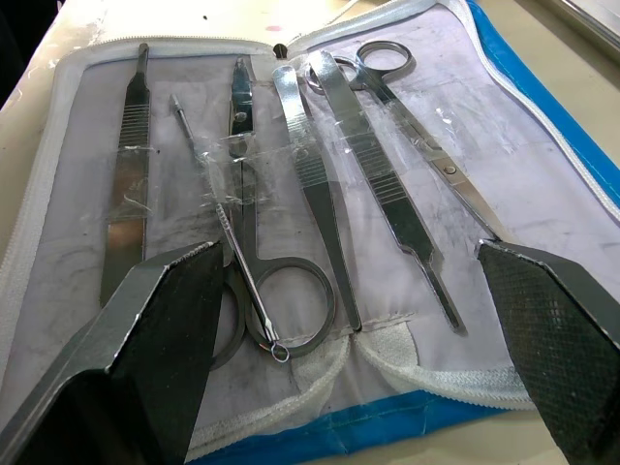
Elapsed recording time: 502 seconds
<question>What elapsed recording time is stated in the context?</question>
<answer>The stated elapsed recording time is 502 seconds.</answer>
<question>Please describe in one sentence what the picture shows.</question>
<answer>The picture shows an open zippered case with a blue exterior, containing scissors and other slender metal instruments in clear plastic sleeves, with two dark gripper fingers in the foreground.</answer>
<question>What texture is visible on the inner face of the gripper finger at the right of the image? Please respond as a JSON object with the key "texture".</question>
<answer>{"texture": "fine grid-like texture"}</answer>
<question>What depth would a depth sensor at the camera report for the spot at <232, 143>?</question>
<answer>122 mm</answer>
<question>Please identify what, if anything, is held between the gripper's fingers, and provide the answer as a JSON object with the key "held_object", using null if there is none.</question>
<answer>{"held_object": null}</answer>
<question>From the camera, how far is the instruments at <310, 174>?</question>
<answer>112 mm</answer>
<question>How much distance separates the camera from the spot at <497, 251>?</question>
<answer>81 mm</answer>
